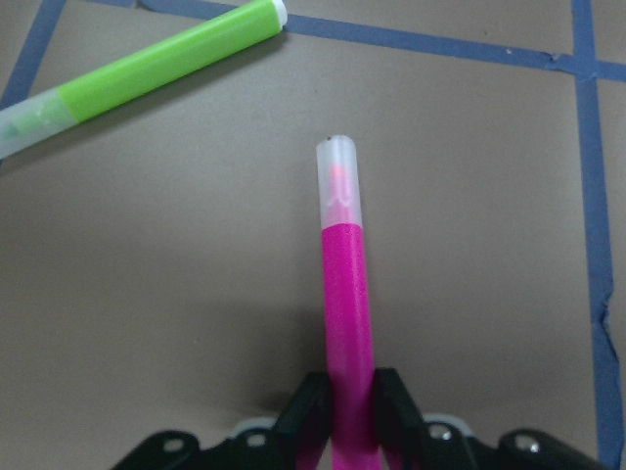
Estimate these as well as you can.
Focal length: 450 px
The range from the camera to the spot at (193, 258) is 6.6 inches.
The range from the camera to the spot at (6, 409) is 5.9 inches.
The range from the camera to the spot at (175, 446) is 3.9 inches.
The range from the camera to the spot at (517, 362) is 6.4 inches.
